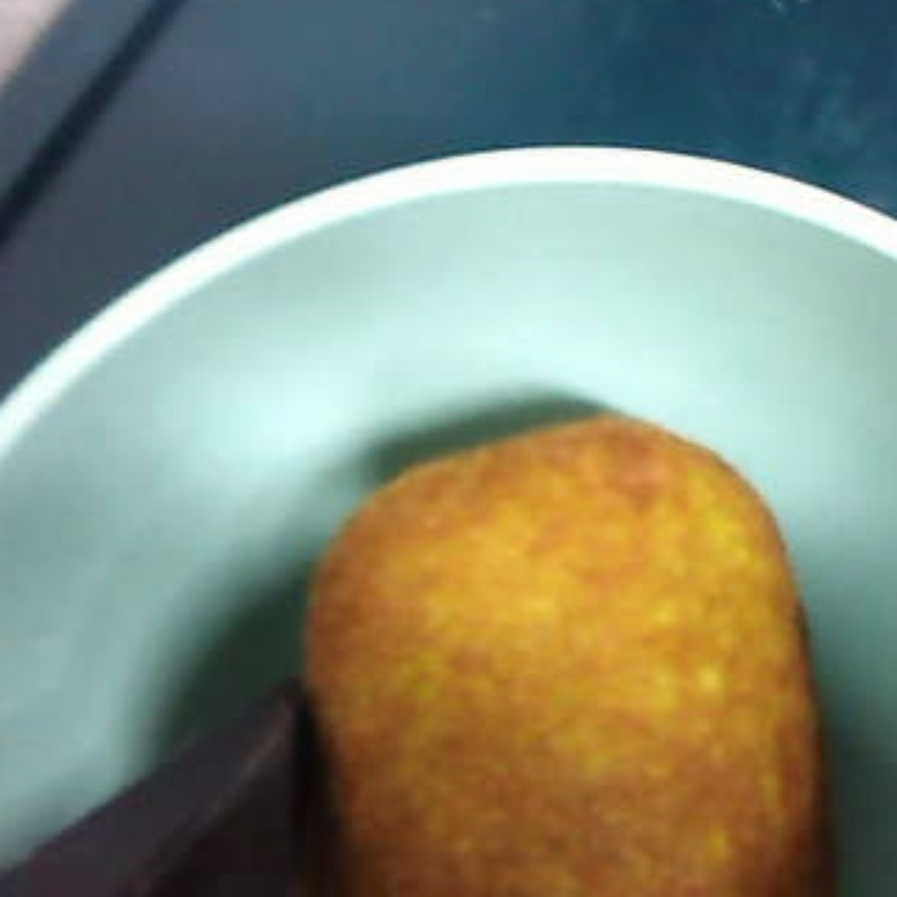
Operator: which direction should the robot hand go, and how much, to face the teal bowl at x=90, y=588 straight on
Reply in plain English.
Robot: 2.0 inches to the left and 0.5 inches up to line up with the teal bowl.
